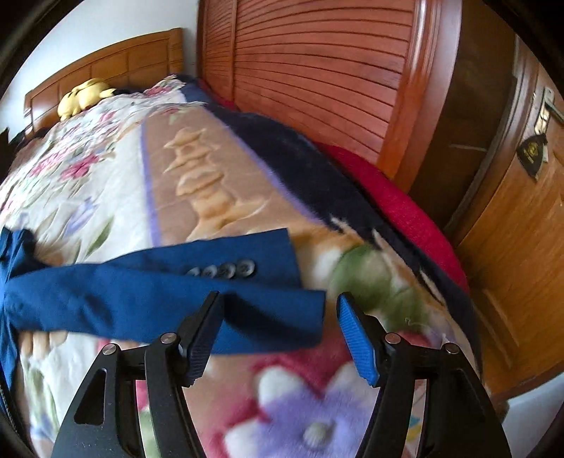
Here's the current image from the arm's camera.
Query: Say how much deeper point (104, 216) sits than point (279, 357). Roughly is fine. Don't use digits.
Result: Eleven centimetres.
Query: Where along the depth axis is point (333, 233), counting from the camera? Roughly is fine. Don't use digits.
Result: Eighteen centimetres.
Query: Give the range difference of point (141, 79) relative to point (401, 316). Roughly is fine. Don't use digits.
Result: Seventy-seven centimetres.
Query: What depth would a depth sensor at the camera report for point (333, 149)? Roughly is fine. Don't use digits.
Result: Twenty-eight centimetres.
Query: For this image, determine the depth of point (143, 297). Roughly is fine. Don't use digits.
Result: Thirteen centimetres.
